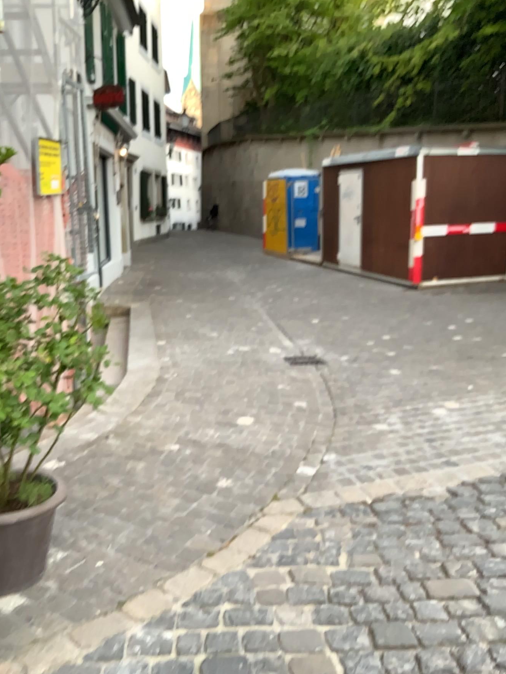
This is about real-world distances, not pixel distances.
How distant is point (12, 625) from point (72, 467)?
4.71 ft

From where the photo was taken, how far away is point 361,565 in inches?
107

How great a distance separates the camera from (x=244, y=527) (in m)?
3.03

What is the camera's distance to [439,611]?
2.39 meters

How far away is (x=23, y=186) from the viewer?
14.4 ft

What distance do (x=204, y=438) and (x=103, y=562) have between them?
1497 mm

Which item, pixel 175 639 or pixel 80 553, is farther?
pixel 80 553

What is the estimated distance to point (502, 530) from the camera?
118 inches

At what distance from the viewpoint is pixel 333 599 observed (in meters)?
2.47

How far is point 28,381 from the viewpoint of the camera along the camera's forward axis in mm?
2166

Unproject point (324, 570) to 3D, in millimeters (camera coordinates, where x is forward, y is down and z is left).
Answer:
(2672, 1005, -309)

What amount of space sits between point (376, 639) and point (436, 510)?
1102 millimetres

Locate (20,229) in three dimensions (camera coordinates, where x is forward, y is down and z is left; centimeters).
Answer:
(435, -75, 162)

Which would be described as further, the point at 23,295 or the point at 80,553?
the point at 80,553

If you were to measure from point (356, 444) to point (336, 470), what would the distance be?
1.44 feet

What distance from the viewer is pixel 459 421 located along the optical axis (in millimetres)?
4467

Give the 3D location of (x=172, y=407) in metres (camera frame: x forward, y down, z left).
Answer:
(4.70, 0.53, 0.61)

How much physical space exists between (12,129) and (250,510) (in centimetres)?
293

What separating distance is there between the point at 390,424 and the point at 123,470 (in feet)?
6.34

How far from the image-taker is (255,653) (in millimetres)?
2147
